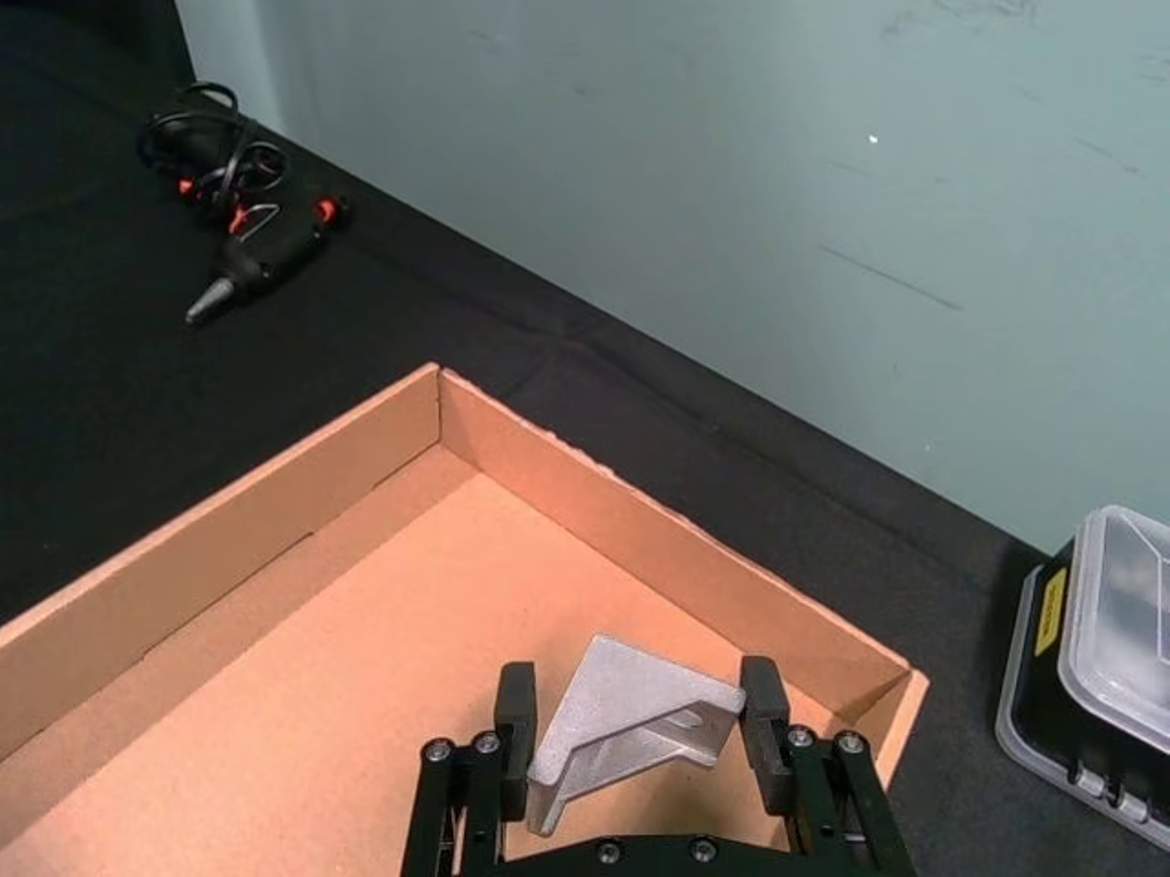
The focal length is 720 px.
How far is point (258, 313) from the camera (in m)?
0.34
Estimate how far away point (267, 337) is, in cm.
33.4
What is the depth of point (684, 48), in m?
0.56
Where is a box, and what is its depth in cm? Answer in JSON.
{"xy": [1083, 720], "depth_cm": 21.6}
